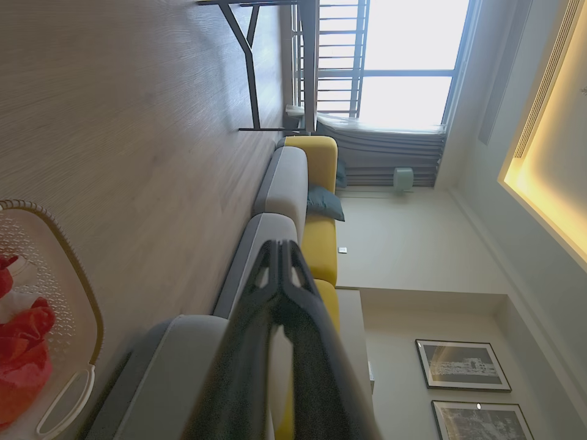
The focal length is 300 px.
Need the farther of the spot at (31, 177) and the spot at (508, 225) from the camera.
the spot at (508, 225)
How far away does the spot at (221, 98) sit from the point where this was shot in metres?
approx. 1.44 m
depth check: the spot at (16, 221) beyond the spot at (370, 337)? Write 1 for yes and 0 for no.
0
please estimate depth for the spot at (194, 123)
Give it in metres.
approx. 1.15 m
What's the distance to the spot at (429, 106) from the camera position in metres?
approx. 3.52 m
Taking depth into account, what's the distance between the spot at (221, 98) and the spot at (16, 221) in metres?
approx. 1.23 m
